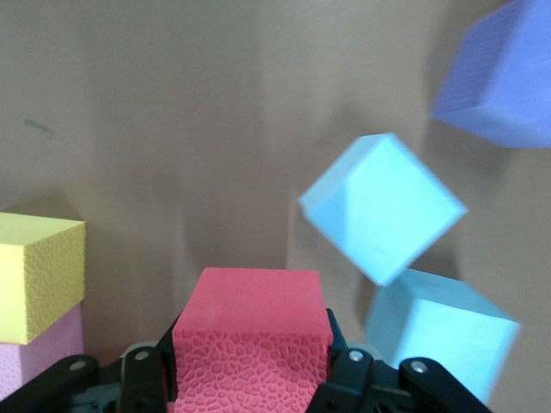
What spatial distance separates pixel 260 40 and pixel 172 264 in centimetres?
16.7

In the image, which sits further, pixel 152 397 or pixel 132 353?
pixel 132 353

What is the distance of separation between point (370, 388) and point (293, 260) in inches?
5.72

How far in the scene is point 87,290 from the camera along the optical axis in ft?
0.817

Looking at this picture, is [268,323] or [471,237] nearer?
[268,323]

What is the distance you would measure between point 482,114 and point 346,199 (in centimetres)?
9.1

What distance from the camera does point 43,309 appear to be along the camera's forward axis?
0.672 feet

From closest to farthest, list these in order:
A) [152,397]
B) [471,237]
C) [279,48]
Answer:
1. [152,397]
2. [279,48]
3. [471,237]

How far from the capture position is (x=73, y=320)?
0.243 metres

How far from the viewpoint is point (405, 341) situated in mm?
193

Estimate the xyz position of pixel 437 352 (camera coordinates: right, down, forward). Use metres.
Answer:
(0.093, 0.083, 0.193)

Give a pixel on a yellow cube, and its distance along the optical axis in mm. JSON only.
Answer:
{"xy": [39, 275], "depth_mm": 197}

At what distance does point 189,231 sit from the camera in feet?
0.787

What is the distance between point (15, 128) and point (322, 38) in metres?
0.216

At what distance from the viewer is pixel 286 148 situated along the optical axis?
23.0cm

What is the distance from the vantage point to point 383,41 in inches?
8.55

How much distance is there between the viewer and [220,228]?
24.0 cm

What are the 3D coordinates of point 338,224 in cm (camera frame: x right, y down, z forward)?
(3.3, 0.8, 18.0)
